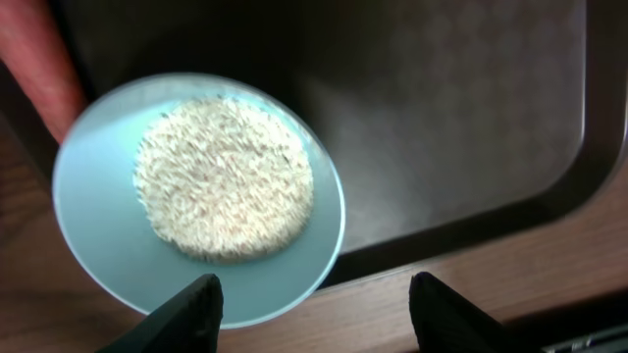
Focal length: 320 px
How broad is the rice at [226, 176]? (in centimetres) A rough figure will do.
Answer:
9cm
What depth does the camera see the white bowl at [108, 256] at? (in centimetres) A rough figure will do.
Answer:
15cm
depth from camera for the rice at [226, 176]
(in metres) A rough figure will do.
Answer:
0.16m
